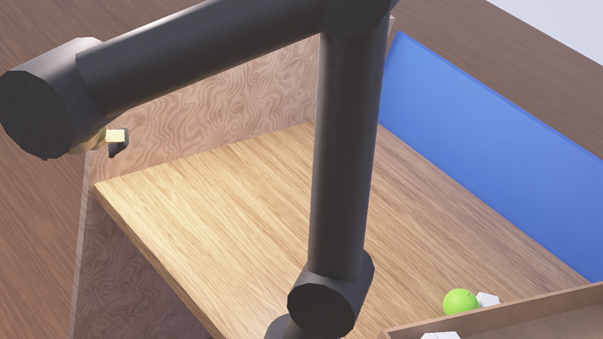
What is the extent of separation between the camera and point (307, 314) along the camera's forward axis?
83.9 centimetres

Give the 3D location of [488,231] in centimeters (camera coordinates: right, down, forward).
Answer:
(41.5, 13.7, 137.8)

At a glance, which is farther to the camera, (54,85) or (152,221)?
(152,221)

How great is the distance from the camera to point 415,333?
1001 millimetres

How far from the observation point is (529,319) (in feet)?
3.838

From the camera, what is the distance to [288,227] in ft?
3.933

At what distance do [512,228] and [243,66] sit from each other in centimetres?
70.8

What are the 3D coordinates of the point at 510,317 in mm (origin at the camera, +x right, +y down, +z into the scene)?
(379, 269, 1125)

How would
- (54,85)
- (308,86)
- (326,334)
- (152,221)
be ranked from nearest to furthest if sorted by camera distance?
1. (54,85)
2. (326,334)
3. (152,221)
4. (308,86)

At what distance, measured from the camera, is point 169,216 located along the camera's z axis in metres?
1.132

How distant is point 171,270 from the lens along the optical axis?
103.2 cm

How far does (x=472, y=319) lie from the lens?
1059 mm

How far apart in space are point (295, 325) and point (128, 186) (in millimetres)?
458

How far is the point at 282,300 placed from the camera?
41.25 inches

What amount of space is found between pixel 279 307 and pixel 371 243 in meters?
0.276

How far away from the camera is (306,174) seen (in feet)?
4.443

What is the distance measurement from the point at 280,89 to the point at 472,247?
536 mm

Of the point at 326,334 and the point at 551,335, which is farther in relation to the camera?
the point at 551,335

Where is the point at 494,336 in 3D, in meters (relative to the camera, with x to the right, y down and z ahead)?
(0.348, 0.301, 1.117)

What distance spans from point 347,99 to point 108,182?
637mm

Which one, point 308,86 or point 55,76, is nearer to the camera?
point 55,76

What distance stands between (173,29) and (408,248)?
0.777 metres

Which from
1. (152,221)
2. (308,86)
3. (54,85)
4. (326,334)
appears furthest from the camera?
(308,86)
